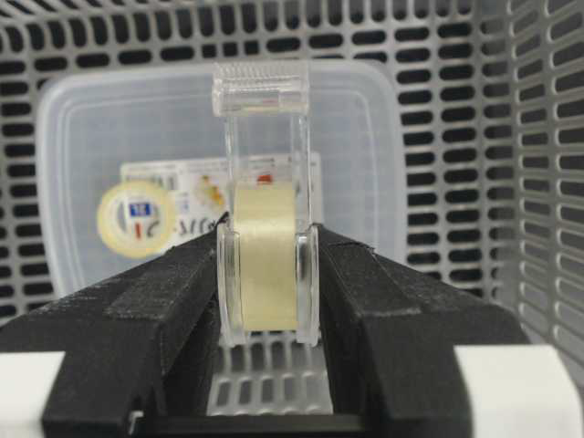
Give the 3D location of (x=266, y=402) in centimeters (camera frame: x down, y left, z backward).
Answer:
(12.2, 0.9, -37.6)

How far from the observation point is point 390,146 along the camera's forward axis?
0.335 m

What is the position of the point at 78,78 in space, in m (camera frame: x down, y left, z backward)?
(-0.078, 0.116, -0.331)

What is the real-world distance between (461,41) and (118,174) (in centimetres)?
25.0

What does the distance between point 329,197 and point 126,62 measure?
0.592 ft

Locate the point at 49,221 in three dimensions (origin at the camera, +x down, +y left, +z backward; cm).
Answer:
(0.3, 13.3, -33.3)

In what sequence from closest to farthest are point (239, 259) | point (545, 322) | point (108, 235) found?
point (239, 259), point (108, 235), point (545, 322)

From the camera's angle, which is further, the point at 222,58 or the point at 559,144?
the point at 222,58

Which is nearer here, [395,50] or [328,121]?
[328,121]

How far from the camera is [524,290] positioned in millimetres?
403

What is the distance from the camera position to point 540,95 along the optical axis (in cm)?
36.5

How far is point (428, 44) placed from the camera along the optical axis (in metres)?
0.404

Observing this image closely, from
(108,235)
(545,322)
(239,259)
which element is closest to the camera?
(239,259)

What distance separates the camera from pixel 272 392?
38.6cm

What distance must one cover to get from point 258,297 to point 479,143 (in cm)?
30.9

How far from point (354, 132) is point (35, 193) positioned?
0.235 meters

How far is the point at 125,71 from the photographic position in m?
0.332

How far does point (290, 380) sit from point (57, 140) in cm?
21.7

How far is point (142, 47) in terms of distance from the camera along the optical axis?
0.399 meters

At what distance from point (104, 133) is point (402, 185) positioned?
0.175 meters

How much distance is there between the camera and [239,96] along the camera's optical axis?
0.141 m

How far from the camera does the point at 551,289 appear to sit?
0.368m

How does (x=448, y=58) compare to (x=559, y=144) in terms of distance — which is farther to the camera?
(x=448, y=58)
